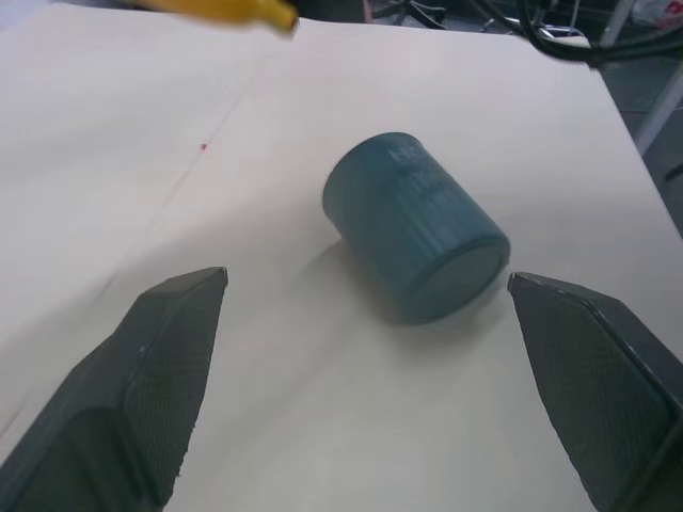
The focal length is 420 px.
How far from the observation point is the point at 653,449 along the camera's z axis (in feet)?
0.193

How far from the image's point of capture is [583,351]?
7.3cm

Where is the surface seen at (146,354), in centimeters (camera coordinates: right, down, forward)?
(-2.9, 1.5, 6.2)

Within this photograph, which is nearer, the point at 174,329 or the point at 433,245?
the point at 174,329

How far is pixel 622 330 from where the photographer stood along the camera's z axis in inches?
2.67

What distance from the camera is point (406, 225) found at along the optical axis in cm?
23.6

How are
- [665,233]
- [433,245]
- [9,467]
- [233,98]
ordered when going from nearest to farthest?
1. [9,467]
2. [433,245]
3. [665,233]
4. [233,98]

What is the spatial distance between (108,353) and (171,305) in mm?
13

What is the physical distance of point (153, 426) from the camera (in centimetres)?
6.3

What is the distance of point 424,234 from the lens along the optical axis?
0.759 feet

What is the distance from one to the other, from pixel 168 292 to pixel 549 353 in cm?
7.5

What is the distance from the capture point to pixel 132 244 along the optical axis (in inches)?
12.34

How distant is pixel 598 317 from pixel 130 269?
0.976 ft

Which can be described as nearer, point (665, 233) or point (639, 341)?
point (639, 341)

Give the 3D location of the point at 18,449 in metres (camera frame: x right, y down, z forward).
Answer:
(-0.041, 0.025, 0.053)

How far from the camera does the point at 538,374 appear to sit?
87 mm

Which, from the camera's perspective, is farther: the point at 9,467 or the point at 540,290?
the point at 540,290

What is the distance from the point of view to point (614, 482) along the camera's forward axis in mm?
65

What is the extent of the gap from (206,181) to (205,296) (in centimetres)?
30.1

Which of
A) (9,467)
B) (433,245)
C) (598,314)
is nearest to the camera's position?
(9,467)

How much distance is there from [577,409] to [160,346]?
7.2cm

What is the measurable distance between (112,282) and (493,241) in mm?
251

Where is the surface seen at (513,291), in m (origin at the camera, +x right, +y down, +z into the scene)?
(0.041, 0.008, 0.100)
